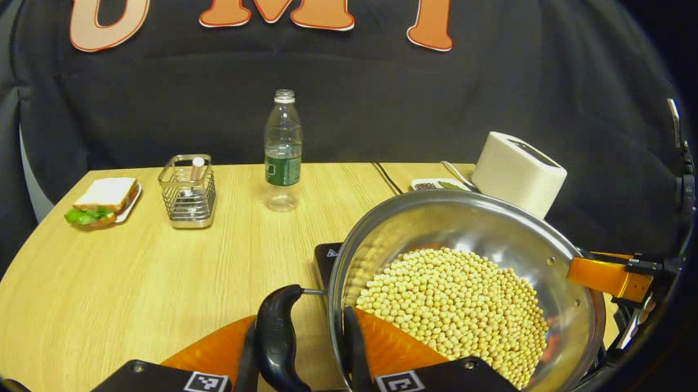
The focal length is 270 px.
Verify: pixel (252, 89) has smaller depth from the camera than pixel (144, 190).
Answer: No.
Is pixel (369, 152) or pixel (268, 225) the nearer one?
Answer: pixel (268, 225)
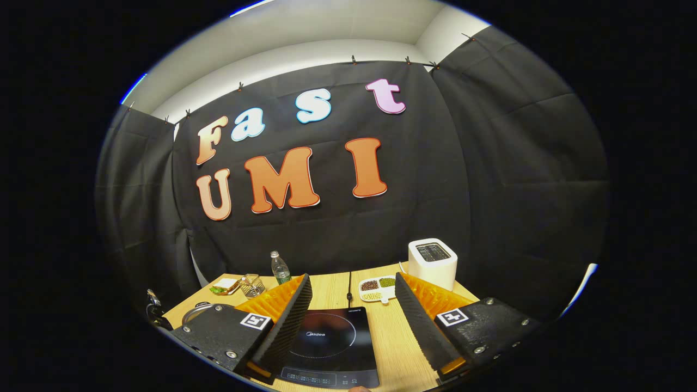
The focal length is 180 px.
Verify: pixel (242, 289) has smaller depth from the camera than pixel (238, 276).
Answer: Yes.
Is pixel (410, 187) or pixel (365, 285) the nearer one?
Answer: pixel (365, 285)
